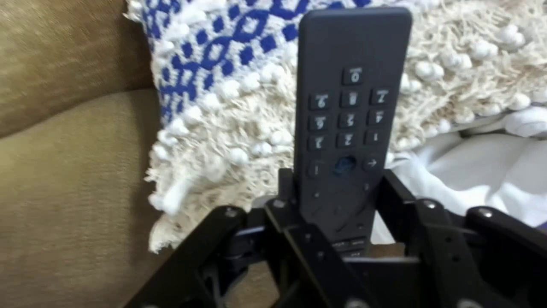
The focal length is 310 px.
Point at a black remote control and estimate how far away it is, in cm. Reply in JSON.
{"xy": [352, 39], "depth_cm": 11.7}
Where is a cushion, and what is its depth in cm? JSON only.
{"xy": [223, 42], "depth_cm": 30.6}
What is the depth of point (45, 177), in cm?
47.7
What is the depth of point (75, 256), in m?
0.413
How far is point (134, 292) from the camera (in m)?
0.399
